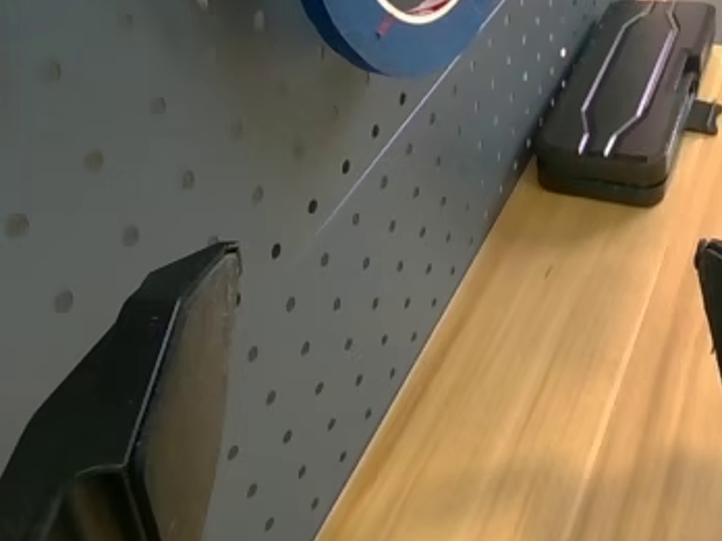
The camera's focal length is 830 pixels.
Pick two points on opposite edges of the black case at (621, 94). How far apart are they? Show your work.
True span ≈ 9.4 cm
Endpoints: (567, 76), (687, 116)
Span in the image = √((687 - 567)² + (116 - 76)²) = 126 px
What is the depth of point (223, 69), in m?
0.244
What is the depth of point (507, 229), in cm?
52.4
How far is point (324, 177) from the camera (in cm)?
31.0
